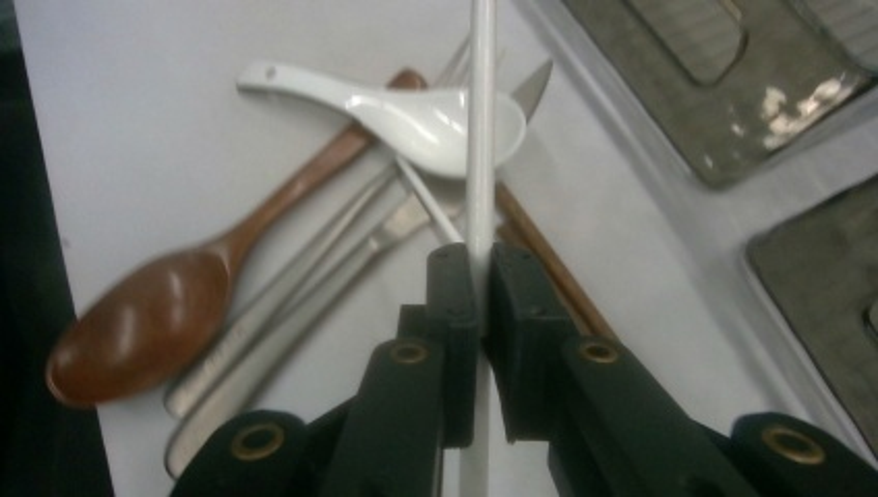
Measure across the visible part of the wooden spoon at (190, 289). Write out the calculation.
Physical span ≈ 14.5 cm
Opposite edges: (63, 401), (370, 133)
Span in pixels = √((370 − 63)² + (401 − 133)²) = 408 px
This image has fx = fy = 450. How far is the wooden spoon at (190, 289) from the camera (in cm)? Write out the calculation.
Depth = focal length × physical span / span in pixels = 450 × 14.5 / 408 = 16.0 cm
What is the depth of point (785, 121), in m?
0.155
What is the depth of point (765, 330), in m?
0.179
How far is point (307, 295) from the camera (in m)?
0.174
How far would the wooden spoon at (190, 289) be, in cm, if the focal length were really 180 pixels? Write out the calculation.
Depth = focal length × physical span / span in pixels = 180 × 14.5 / 408 = 6.4 cm
